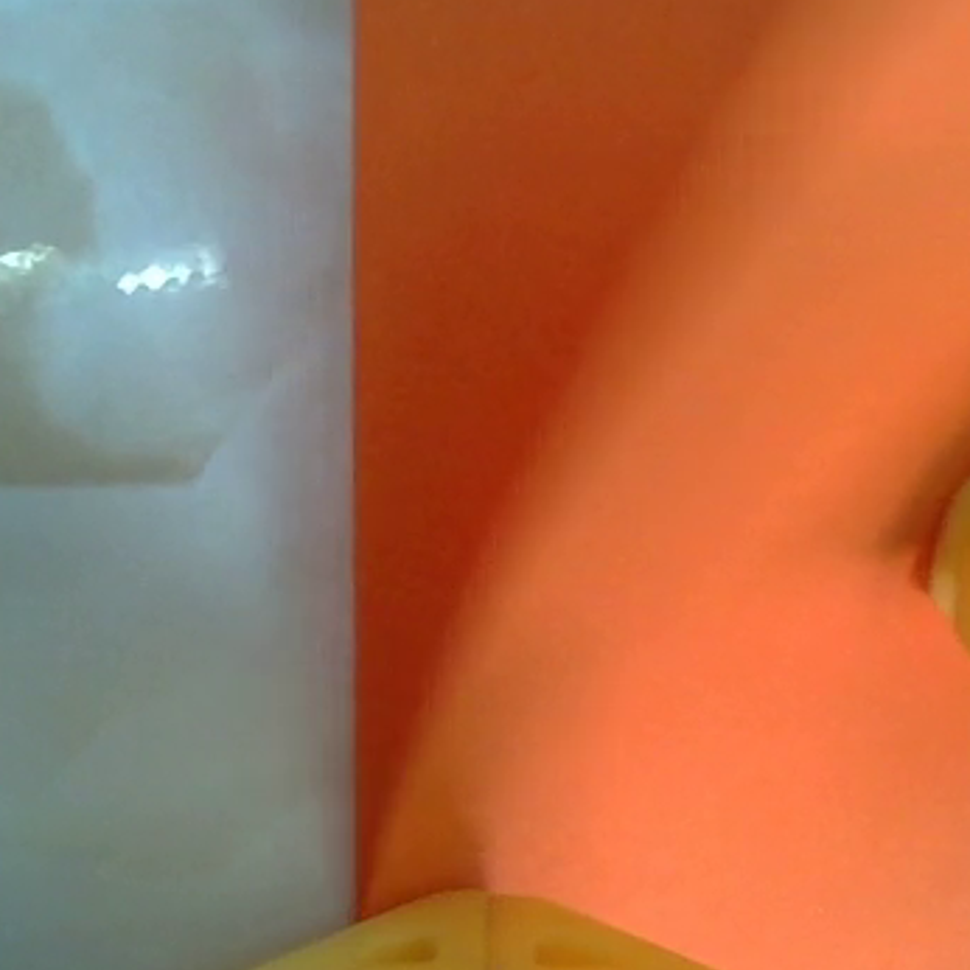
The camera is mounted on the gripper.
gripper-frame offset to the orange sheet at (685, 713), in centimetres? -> 1.8 centimeters right, 1.5 centimeters up, 1.4 centimeters forward
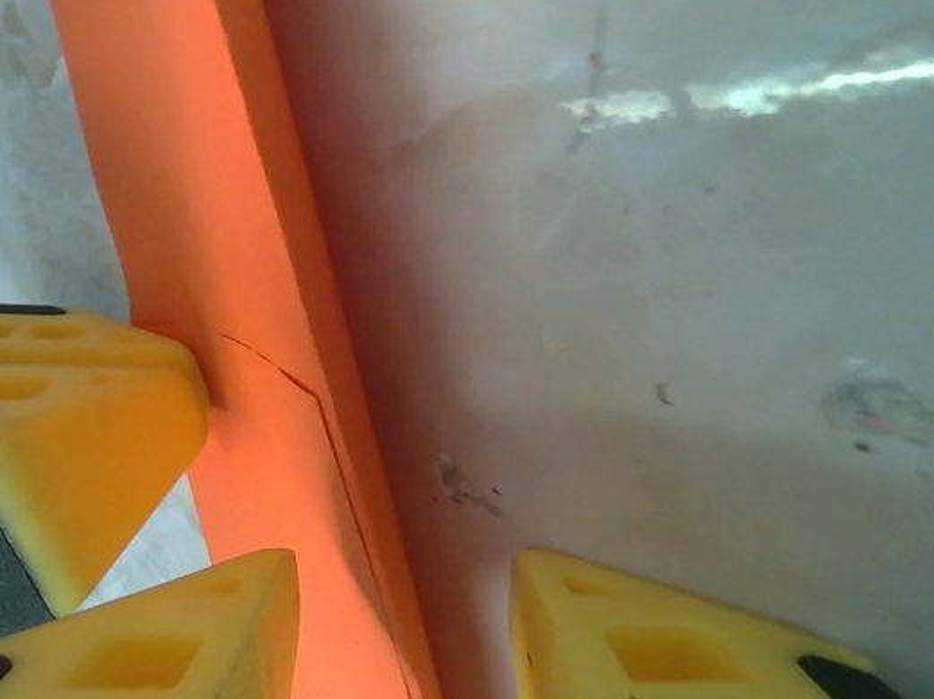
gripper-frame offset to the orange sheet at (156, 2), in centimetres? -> 3.6 centimeters left, 6.9 centimeters up, 4.4 centimeters forward
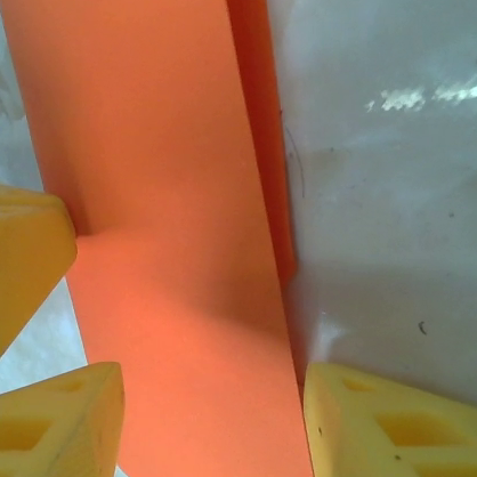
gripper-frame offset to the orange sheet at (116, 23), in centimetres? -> 2.4 centimeters left, 6.7 centimeters up, 4.9 centimeters forward
